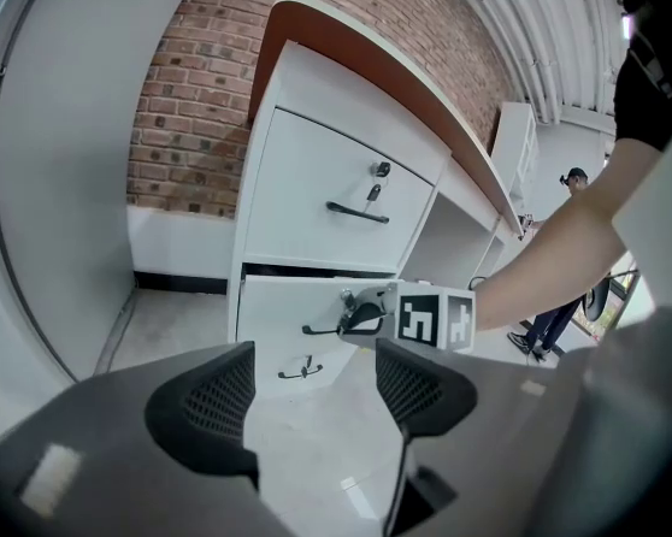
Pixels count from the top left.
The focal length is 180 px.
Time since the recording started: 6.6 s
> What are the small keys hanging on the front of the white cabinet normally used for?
They are used to lock and unlock the drawers.
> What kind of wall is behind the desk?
A brick wall
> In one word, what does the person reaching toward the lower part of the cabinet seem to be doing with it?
Opening
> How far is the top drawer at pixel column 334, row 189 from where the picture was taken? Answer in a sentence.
The top drawer at pixel column 334, row 189 lies at roughly 22.5 cm from the camera.
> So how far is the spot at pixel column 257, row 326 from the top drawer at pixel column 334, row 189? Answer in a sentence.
A straight line from the spot at pixel column 257, row 326 to the top drawer at pixel column 334, row 189 would be 25.0 cm long.
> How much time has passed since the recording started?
6.6 seconds
